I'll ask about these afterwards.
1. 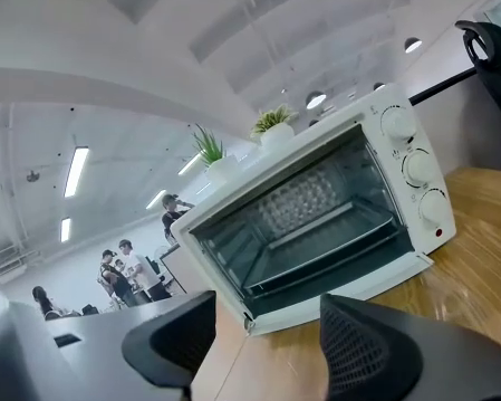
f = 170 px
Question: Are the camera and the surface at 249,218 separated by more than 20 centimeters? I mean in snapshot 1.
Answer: Yes.

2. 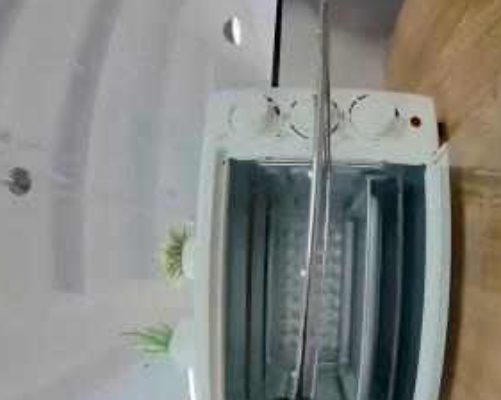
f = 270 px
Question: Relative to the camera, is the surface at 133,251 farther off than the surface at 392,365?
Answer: Yes.

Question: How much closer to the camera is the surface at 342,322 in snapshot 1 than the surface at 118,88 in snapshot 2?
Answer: 395.9 centimeters.

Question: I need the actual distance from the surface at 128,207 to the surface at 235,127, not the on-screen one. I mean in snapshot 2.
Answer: 426.9 centimeters.

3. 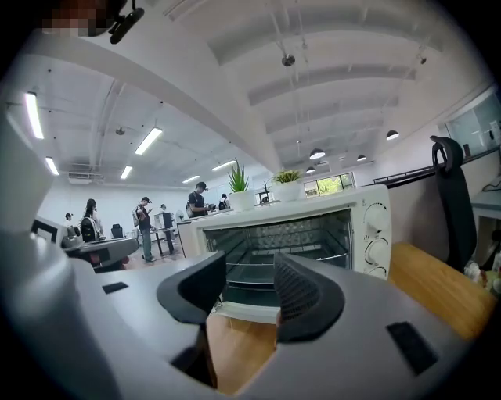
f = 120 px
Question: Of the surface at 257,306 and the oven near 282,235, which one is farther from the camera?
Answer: The oven near 282,235.

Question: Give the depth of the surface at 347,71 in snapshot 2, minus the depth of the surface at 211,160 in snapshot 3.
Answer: -496.4 centimeters.

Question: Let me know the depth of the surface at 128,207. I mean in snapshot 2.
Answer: 413.9 centimeters.

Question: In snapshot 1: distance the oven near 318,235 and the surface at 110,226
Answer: 675.9 centimeters.

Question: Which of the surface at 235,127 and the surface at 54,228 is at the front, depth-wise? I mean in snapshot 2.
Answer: The surface at 235,127.

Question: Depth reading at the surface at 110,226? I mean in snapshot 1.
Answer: 494.4 centimeters.

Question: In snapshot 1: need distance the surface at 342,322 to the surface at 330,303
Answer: 1.2 centimeters.

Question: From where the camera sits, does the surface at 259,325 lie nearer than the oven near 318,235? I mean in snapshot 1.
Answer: Yes.

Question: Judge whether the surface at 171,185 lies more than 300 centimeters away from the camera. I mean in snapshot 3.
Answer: Yes.

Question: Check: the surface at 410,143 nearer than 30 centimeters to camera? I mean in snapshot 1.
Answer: Yes.

